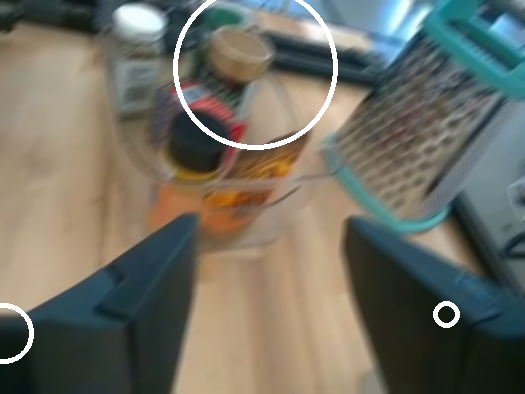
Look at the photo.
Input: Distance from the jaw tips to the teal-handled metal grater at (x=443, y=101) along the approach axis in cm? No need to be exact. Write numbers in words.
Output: thirty centimetres
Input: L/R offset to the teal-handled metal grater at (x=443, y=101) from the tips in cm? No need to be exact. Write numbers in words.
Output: right: eighteen centimetres
